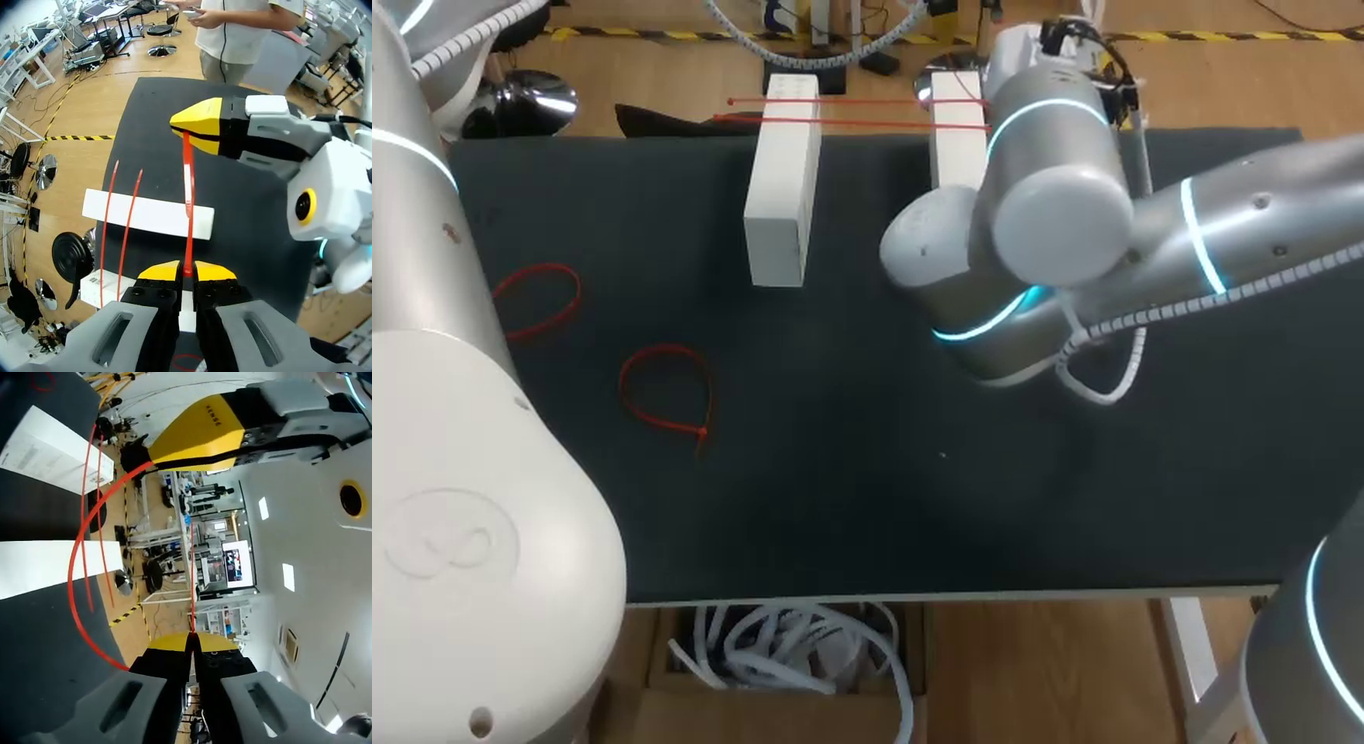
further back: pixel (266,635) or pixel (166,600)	Pixel (266,635)
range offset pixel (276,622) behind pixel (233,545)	6 feet
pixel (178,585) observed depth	13 feet
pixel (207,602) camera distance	16 feet
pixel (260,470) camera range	12 feet
